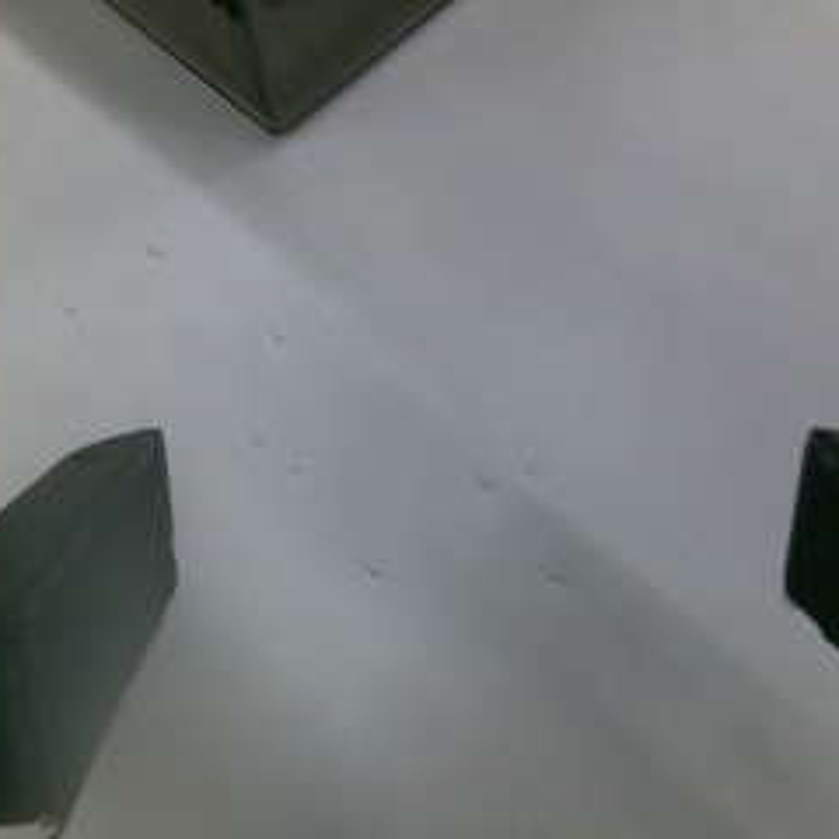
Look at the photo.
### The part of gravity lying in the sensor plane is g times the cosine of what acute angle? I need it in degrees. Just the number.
70

